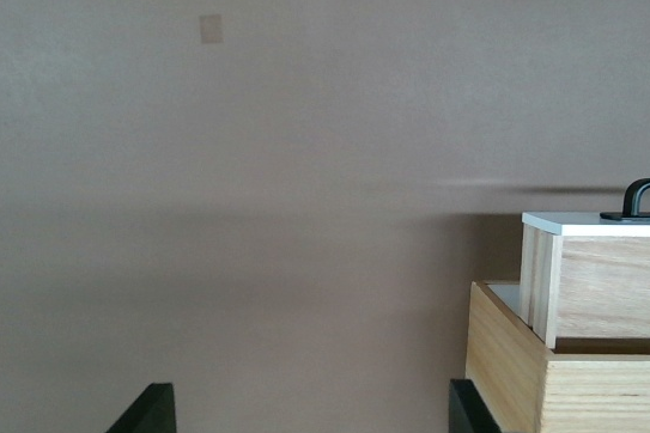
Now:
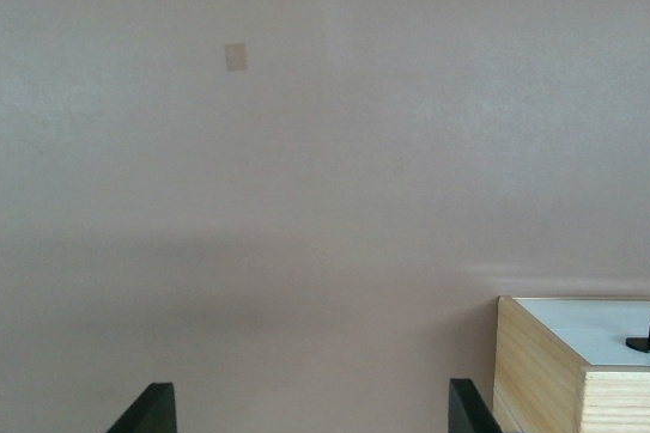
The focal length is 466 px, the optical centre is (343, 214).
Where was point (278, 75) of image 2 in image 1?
[255, 49]
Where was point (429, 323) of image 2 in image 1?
[403, 305]
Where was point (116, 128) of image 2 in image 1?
[86, 99]
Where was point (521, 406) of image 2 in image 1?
[489, 389]
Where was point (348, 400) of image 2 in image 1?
[321, 378]
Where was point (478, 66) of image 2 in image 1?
[461, 46]
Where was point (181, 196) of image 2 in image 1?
[154, 172]
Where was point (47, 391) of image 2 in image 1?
[18, 365]
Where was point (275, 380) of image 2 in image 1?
[249, 358]
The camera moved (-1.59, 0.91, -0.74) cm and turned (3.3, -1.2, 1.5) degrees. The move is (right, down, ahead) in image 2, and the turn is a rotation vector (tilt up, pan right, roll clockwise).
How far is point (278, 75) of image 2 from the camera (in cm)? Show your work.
Match in image 1: (255, 49)
Lens distortion: small
Without the rotation = (255, 49) rotated by (-3.3, 1.2, -1.5) degrees = (263, 81)
Shift in x = 263 - 278 = -15 px
Pixels from centre = 263 - 343 = -80 px
Depth = (focal length · move right - pixels from centre · move ahead) / shift = (466 · (-1.59) - (-80) · (-0.74)) / (-15) = (-740.94 - 59.2) / (-15) = -800.14 / (-15) = 53.3 cm
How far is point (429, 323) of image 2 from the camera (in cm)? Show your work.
Match in image 1: (403, 305)
Lens distortion: small
Without the rotation = (403, 305) rotated by (-3.3, 1.2, -1.5) degrees = (417, 332)
Shift in x = 417 - 429 = -12 px
Pixels from centre = 417 - 343 = 74 px
Depth = (focal length · move right - pixels from centre · move ahead) / shift = (466 · (-1.59) - 74 · (-0.74)) / (-12) = (-740.94 - (-54.76)) / (-12) = -686.18 / (-12) = 57.2 cm
